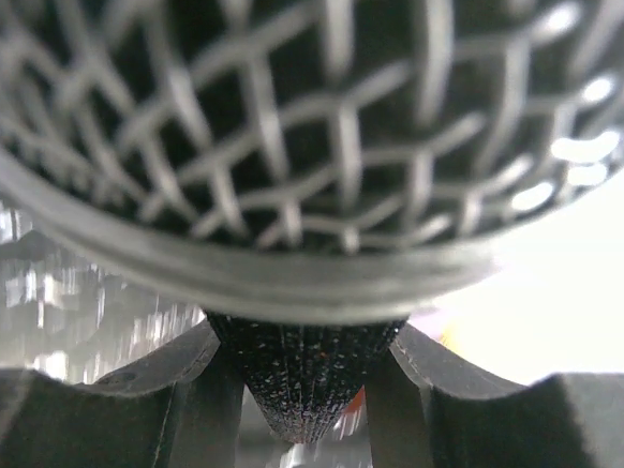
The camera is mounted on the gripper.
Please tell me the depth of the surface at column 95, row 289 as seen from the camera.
It's roughly 0.458 m from the lens.
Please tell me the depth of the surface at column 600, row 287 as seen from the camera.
It's roughly 0.548 m from the lens.
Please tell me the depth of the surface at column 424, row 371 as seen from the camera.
It's roughly 0.077 m from the lens.
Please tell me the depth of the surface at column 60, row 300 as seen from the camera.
It's roughly 0.430 m from the lens.
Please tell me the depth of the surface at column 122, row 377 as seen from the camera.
It's roughly 0.074 m from the lens.
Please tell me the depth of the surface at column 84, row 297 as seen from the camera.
It's roughly 0.447 m from the lens.
